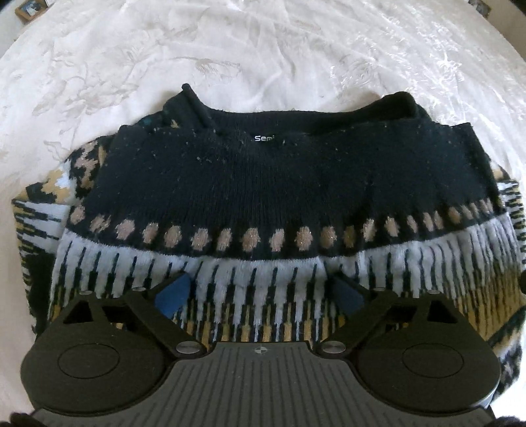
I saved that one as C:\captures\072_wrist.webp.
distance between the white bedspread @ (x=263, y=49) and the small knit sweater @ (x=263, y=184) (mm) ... 145
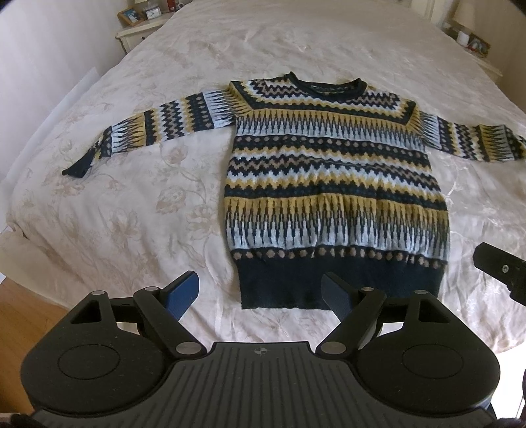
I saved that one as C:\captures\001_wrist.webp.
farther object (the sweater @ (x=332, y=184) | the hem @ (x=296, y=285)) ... sweater
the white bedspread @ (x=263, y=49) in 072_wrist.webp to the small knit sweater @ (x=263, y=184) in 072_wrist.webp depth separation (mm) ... 53
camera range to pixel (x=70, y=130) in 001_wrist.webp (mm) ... 480
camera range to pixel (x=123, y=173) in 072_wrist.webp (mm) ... 124
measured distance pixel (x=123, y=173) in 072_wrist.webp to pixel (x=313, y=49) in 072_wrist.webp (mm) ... 195
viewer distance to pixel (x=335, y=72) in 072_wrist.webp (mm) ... 176
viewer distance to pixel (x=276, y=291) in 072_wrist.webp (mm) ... 118
